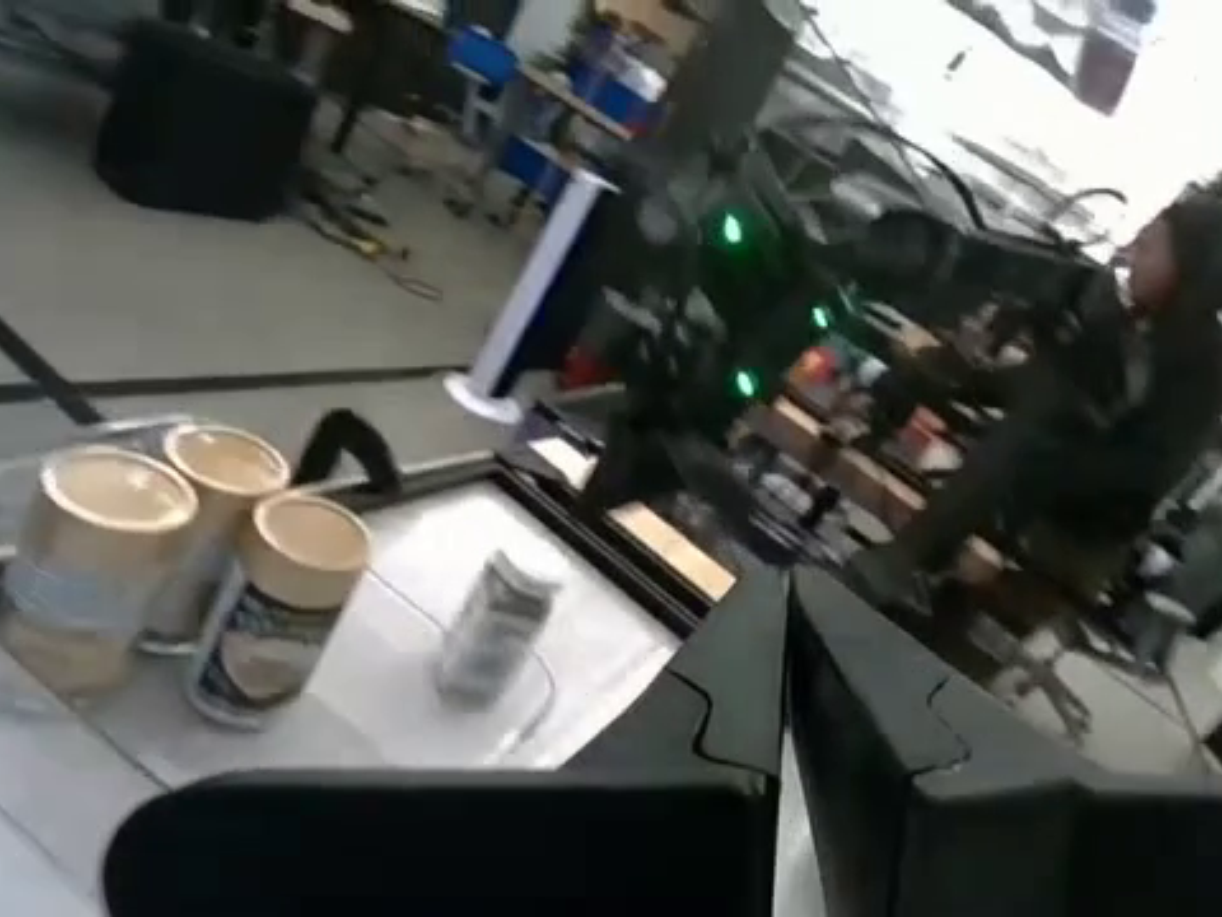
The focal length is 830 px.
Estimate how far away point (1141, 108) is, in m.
3.803
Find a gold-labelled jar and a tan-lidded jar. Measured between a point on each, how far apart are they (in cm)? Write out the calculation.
Gold-labelled jar: at (230, 462), depth ≈ 41.8 cm
Tan-lidded jar: at (115, 505), depth ≈ 35.3 cm
Gap in the image plane ≈ 2.2 cm
Depth gap = 41.8 − 35.3 = 6.5 cm
Total distance = √(gap in the image plane² + depth gap²) = √(2.2² + 6.5²) = 6.9 cm
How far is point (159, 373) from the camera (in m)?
2.250
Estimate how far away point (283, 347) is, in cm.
275.6
